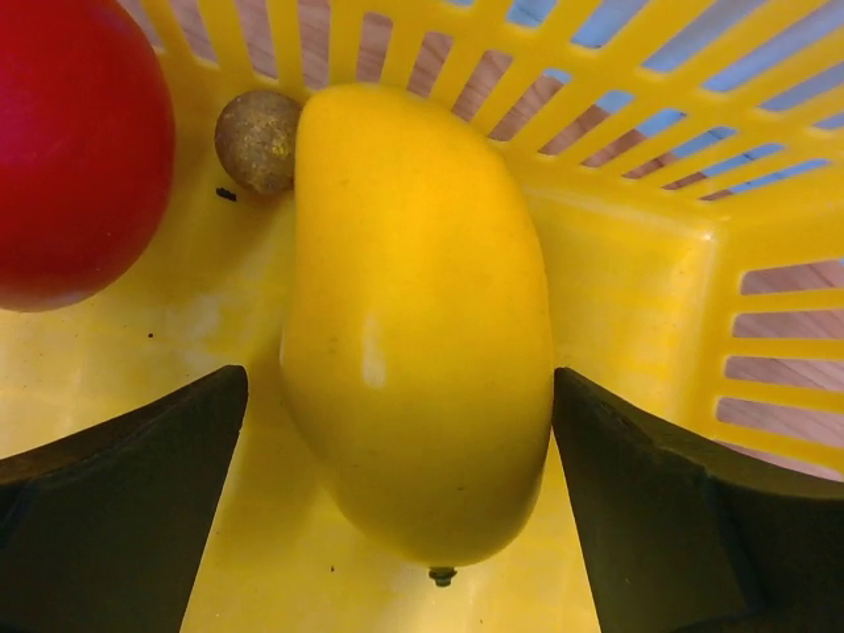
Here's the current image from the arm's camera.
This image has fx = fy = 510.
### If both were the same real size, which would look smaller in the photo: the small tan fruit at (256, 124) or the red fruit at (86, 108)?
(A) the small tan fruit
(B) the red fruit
(A) the small tan fruit

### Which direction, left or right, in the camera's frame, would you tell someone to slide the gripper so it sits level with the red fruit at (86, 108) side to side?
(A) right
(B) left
(B) left

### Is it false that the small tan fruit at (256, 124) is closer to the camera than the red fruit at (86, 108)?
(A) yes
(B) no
(A) yes

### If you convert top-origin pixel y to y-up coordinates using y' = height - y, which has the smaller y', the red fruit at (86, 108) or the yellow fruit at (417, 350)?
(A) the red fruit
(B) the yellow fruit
(B) the yellow fruit

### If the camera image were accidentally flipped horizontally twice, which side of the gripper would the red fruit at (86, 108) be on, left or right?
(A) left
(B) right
(A) left

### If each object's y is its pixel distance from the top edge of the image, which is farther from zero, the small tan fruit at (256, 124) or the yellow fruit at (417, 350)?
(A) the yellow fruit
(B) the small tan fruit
(A) the yellow fruit

